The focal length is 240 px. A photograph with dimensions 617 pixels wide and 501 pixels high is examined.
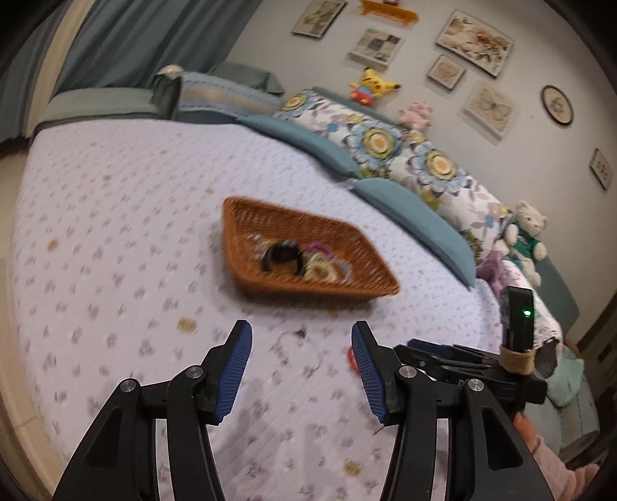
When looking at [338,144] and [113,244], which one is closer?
[113,244]

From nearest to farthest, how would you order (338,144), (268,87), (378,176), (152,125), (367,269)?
(367,269), (152,125), (338,144), (378,176), (268,87)

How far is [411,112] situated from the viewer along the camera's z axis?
3.415 feet

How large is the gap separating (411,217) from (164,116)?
1216 millimetres

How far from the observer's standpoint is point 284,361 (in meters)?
0.246

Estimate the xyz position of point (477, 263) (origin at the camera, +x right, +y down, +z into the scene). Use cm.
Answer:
(81.3, -0.1, 89.3)

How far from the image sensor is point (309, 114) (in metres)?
1.093

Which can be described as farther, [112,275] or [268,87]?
[268,87]

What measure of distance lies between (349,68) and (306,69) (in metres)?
0.336

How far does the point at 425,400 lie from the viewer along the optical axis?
0.060m

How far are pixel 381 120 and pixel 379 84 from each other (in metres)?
0.292

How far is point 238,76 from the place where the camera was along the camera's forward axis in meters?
1.430

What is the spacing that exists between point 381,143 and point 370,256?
852 mm

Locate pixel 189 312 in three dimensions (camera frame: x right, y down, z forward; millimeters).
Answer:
(-124, 54, 233)

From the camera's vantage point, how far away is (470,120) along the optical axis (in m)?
0.935

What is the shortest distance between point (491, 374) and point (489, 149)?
1.420m

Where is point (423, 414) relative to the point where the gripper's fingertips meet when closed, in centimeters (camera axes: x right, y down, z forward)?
(3.7, 1.1, -7.6)

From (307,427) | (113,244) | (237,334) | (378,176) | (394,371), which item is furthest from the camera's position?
(378,176)

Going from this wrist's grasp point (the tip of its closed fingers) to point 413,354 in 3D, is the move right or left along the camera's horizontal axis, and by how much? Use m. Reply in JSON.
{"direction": "right", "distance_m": 0.110}

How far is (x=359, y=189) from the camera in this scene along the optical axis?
87.8 cm

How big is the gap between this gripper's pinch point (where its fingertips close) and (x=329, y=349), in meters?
0.184

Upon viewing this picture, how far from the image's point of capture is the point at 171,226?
0.319 metres

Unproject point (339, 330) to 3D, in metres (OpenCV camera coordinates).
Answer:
(0.052, 0.097, 0.332)

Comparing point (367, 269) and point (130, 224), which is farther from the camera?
point (367, 269)

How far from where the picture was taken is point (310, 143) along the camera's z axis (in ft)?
2.960

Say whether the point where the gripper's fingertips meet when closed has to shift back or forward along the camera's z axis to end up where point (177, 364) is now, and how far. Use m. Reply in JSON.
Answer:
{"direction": "forward", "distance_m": 0.052}

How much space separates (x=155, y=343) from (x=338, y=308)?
26.8cm
